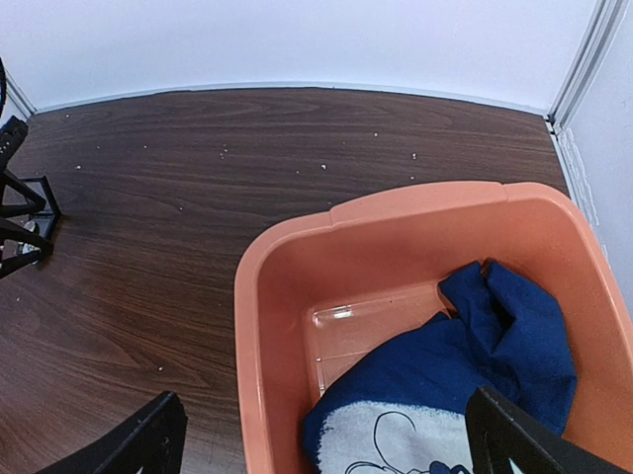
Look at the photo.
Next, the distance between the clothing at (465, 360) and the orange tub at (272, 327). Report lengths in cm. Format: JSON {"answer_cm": 15.6}
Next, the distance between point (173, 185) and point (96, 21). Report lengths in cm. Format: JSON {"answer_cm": 37.5}
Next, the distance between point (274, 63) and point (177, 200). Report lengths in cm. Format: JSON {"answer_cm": 26.8}
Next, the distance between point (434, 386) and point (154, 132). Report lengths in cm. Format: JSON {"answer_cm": 50.3}
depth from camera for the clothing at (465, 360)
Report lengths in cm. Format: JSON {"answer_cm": 24.2}
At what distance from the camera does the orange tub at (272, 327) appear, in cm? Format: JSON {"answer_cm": 22.6}
